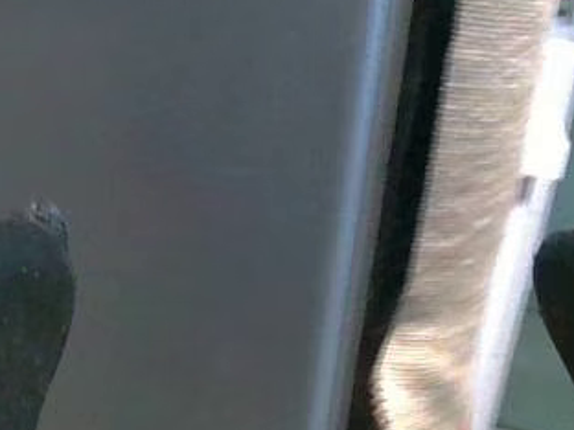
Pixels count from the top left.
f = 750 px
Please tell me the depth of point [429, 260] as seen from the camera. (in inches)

approximately 7.8 inches

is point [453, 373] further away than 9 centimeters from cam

yes

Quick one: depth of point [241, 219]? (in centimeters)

approximately 20.8 centimeters

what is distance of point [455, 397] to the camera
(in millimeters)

approximately 218 millimeters

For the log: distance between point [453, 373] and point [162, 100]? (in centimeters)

approximately 11.2 centimeters

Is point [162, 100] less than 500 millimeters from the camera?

yes

